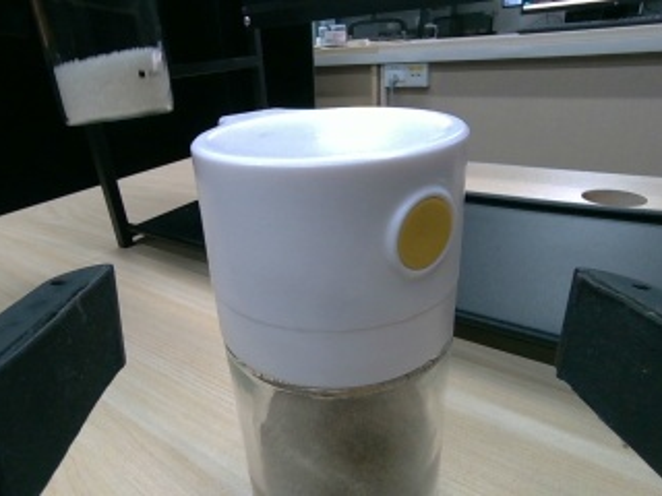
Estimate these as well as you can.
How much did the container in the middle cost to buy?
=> The photo can't tell.
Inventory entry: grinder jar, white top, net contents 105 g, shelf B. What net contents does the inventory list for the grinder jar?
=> 105 g
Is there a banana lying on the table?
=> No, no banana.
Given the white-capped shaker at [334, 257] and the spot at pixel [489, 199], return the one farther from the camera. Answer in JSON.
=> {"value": "spot at pixel [489, 199]"}
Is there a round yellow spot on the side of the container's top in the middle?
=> Yes, there is a round yellow spot on it.
